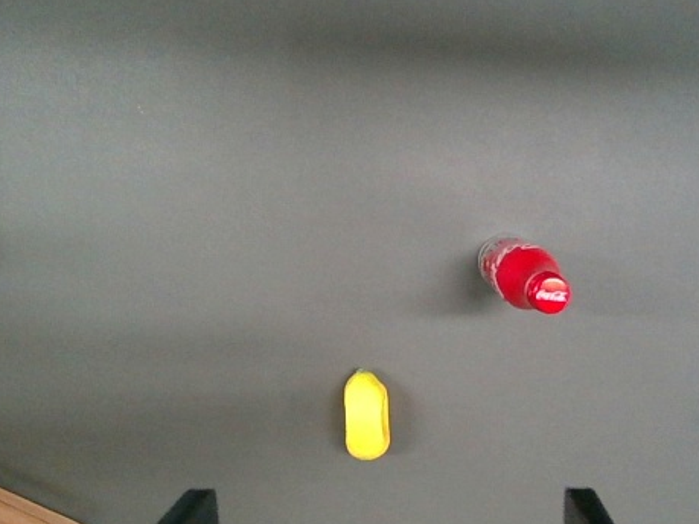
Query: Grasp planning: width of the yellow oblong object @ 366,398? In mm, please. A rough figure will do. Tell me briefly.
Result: Something like 40 millimetres.
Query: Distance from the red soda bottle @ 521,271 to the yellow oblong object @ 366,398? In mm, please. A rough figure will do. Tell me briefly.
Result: They're about 202 millimetres apart.
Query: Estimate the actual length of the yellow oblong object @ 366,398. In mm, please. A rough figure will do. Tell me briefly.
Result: Approximately 84 millimetres.
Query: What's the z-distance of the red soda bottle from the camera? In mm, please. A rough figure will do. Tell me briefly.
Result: The red soda bottle sits about 464 millimetres away.
